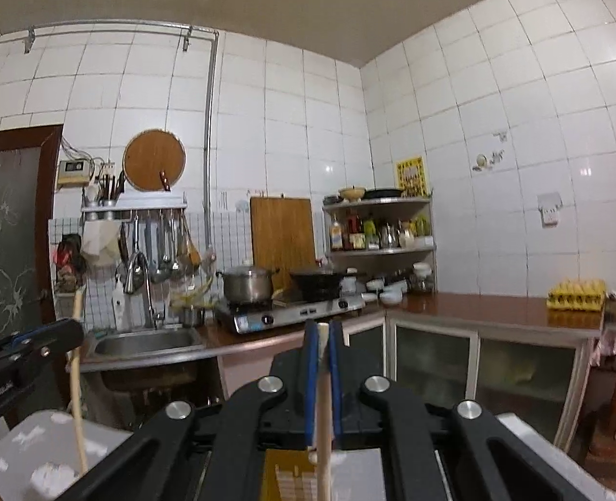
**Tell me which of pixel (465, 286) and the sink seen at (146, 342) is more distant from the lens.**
pixel (465, 286)

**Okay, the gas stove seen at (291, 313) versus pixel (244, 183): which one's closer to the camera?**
the gas stove seen at (291, 313)

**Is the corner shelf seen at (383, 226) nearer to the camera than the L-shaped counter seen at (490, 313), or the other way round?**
the L-shaped counter

